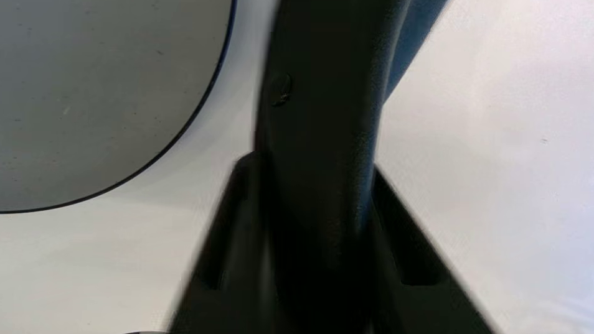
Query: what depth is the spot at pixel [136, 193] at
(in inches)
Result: 8.6 inches or so.
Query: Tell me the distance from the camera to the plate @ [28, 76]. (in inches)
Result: 7.0 inches or so.
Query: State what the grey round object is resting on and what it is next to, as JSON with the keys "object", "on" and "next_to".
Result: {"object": "grey round object", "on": "pale surface", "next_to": "black gripper"}
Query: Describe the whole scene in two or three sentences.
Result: A blurry black gripper reaches over a pale, whitish surface, with a strip of something blue visible beside its upper part. To the left, a grey round plate-like object with a dark rim is partly in view. A small piece of another curved, dark-edged object shows at the bottom edge.
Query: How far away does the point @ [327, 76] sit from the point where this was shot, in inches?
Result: Estimated at 3.3 inches.
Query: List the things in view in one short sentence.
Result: A black gripper, a grey round object with a dark rim, a blue strip, and part of another curved edge are on or above a pale surface.
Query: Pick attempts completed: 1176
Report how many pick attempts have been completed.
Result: 1176 pick attempts
